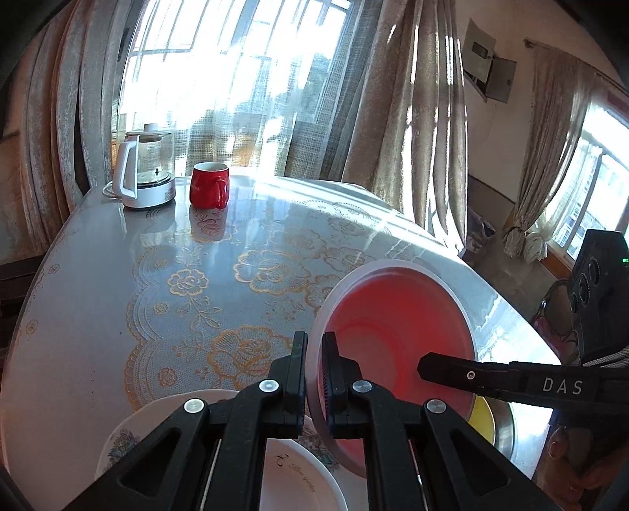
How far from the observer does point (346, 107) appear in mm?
905

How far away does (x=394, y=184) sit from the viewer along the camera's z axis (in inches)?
38.44

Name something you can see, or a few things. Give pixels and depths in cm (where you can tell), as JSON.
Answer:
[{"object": "kettle", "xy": [146, 173], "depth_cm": 38.8}, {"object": "red bowl", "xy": [397, 334], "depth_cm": 15.2}, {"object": "table", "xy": [98, 298]}, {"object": "white plate", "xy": [307, 477], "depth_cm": 13.1}]

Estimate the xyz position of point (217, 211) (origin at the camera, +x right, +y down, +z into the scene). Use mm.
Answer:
(-202, -133, 472)

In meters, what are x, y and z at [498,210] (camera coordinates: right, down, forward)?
(1.732, -0.592, 1.702)

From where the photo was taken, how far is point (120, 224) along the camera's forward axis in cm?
35.0

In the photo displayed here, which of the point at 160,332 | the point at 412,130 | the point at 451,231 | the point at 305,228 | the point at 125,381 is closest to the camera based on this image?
the point at 125,381

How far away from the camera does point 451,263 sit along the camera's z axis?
569mm

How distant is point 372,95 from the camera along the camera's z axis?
0.797 meters

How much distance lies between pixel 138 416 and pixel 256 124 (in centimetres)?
100.4

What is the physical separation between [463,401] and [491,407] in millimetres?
232

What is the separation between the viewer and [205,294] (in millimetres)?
288

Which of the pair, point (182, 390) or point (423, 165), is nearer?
point (182, 390)

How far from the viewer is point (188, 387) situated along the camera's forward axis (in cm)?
18.8

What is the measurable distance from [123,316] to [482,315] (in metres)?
0.614

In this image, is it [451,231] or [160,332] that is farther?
[451,231]

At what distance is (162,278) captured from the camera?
11.27 inches

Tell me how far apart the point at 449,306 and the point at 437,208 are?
1329mm
